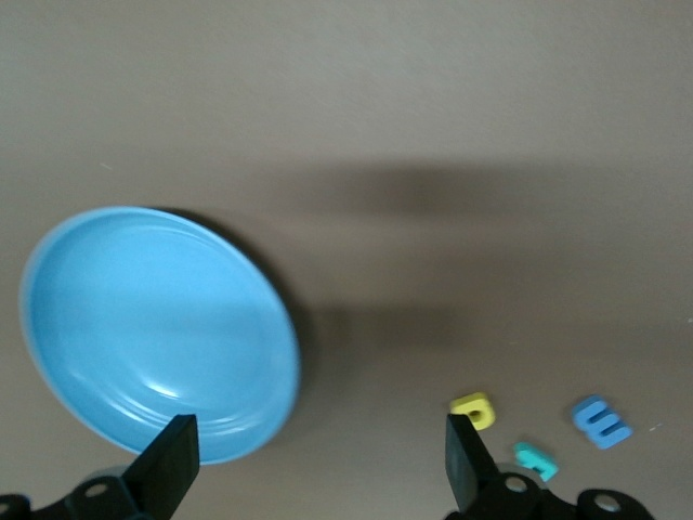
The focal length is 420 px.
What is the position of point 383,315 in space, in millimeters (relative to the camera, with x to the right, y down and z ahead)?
(23, 34, 282)

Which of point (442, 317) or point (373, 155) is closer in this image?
point (373, 155)

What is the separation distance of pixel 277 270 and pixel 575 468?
0.258 metres

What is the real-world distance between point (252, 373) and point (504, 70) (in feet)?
0.827

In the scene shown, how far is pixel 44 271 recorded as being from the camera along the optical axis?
0.929 ft

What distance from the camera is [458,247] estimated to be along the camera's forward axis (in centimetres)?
26.1

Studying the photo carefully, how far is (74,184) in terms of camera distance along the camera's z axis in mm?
282

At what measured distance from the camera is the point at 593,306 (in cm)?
26.1

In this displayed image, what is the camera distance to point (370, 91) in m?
0.237

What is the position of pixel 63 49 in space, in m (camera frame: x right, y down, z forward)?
(-0.174, -0.130, 0.252)

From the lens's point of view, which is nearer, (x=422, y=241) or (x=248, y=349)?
(x=422, y=241)

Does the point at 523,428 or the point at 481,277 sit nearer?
the point at 481,277

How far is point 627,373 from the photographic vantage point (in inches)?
10.74

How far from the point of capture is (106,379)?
1.058ft

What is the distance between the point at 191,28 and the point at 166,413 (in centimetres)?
27.1

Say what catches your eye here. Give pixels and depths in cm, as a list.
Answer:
- blue plate [157,325]: 30.5 cm

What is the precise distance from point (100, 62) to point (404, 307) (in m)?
0.242

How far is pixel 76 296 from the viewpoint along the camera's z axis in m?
0.303
